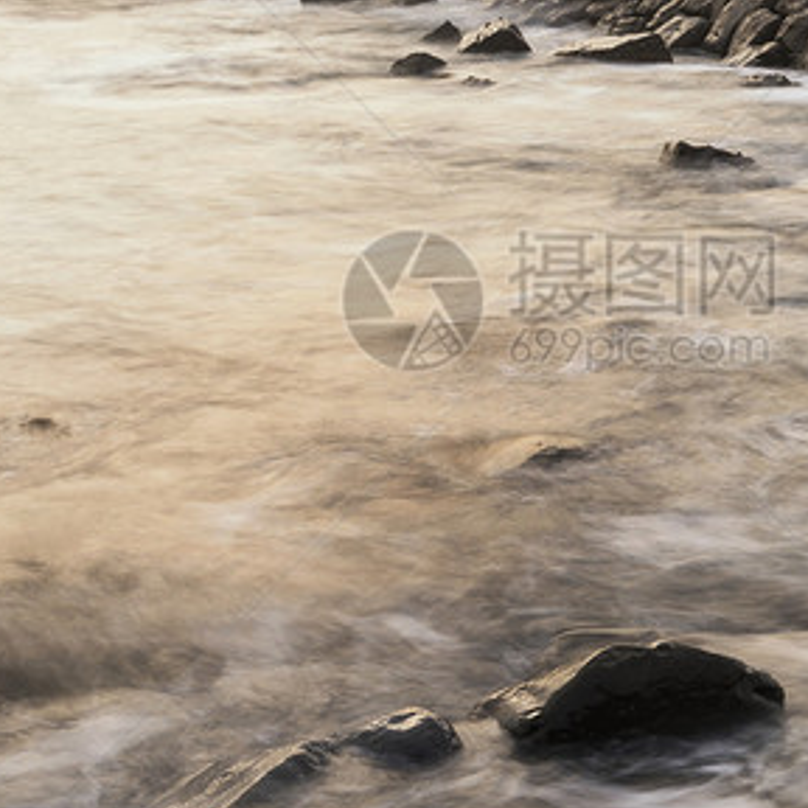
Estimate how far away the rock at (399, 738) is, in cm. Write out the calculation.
Edges: (336, 742), (462, 742)
Real size ≈ 27.2 cm
Apparent size = 462 - 336 = 126 px
Focal length ≈ 1820 px
Depth = focal length × real size / apparent size = 1820 × 27.2 / 126 = 392.9 cm
